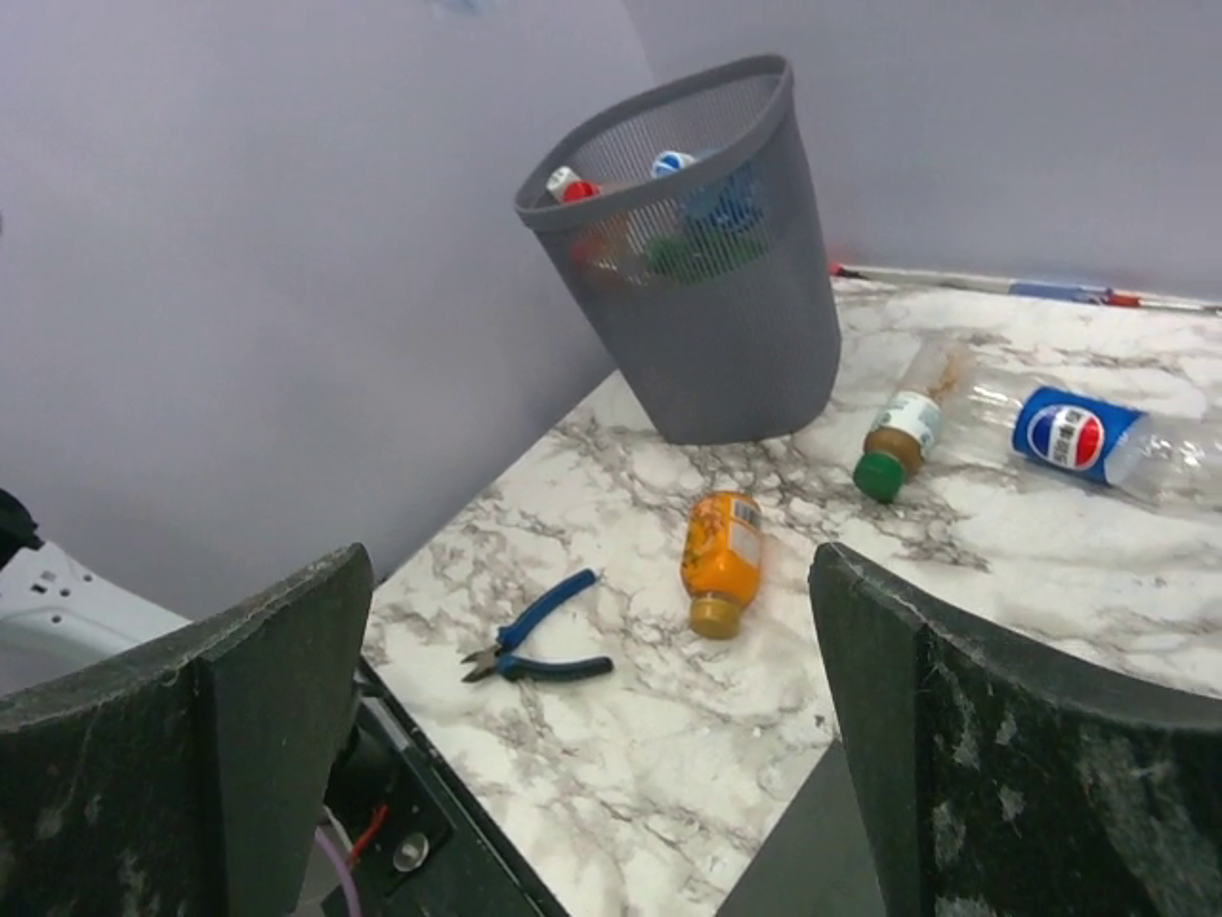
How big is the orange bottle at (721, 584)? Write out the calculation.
True size ≈ 12.2 cm
Edges: (721, 491), (721, 639)
Size in pixels = 639 − 491 = 148 px
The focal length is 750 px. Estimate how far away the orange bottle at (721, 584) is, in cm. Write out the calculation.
Depth = focal length × true size ÷ size in pixels = 750 × 12.2 ÷ 148 = 61.8 cm
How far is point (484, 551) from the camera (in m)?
0.829
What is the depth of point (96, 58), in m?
0.618
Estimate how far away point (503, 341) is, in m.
0.930
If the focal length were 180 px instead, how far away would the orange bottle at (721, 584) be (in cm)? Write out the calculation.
Depth = focal length × true size ÷ size in pixels = 180 × 12.2 ÷ 148 = 14.8 cm
